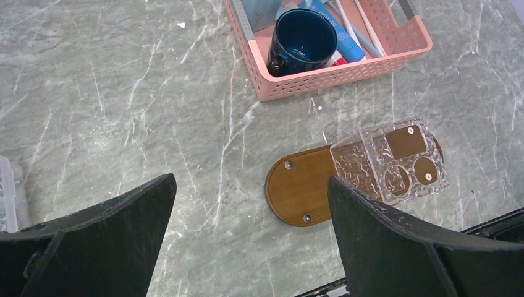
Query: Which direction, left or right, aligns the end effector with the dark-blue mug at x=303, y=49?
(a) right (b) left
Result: (a)
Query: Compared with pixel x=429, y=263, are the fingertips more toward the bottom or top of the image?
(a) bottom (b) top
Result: (b)
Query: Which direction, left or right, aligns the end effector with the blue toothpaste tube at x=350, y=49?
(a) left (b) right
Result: (b)
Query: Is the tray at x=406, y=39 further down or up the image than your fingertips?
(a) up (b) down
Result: (a)
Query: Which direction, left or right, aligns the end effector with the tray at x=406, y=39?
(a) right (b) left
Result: (a)
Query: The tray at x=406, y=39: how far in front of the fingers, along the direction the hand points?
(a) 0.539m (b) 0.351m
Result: (b)
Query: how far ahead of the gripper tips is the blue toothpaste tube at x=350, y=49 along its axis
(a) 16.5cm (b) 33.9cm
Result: (b)
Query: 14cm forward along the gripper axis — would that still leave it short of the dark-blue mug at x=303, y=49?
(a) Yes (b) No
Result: (a)
